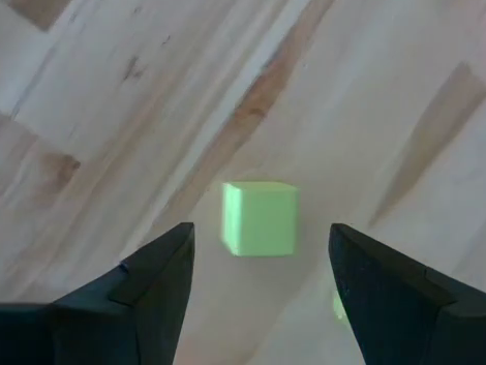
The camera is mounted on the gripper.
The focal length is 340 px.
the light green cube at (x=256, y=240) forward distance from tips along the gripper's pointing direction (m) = 0.038
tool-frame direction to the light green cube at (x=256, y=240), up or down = down
